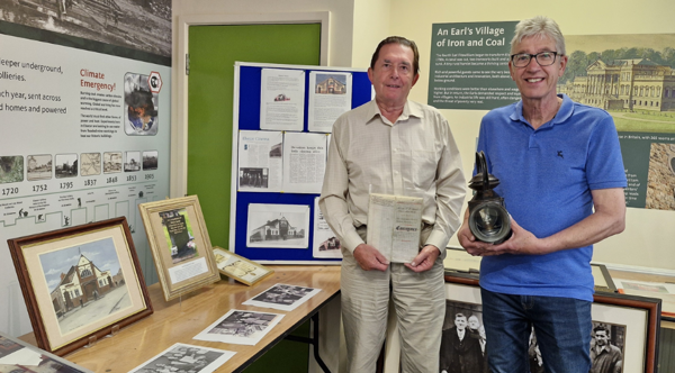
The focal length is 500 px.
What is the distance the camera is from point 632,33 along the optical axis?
300cm

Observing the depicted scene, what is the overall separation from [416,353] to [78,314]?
4.15 feet

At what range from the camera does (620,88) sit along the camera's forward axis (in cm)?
304

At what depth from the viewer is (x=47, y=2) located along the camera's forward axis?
73.6 inches

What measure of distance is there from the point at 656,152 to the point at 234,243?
2511 mm

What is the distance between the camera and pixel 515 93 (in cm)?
322

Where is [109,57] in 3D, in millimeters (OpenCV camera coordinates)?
(-1004, -568, 2203)

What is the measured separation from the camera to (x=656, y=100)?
9.72 ft

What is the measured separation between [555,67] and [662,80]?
6.28ft

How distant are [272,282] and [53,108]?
117 cm

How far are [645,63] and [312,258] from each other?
230cm

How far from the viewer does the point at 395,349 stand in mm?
2402

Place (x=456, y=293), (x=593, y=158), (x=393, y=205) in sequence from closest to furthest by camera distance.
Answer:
(x=593, y=158) → (x=393, y=205) → (x=456, y=293)

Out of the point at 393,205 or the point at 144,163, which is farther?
the point at 144,163

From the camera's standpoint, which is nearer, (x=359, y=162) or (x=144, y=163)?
(x=359, y=162)

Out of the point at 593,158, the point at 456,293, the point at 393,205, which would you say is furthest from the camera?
the point at 456,293

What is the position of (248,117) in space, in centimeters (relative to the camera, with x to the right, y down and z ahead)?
(-45, -35, 254)

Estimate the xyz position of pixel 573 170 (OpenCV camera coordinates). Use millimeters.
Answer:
(727, -50, 1542)

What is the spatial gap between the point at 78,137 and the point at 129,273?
0.68m

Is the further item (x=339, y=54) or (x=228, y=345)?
(x=339, y=54)

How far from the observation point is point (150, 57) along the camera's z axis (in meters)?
2.50

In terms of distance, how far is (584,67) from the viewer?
3.10m

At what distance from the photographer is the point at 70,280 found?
155 centimetres
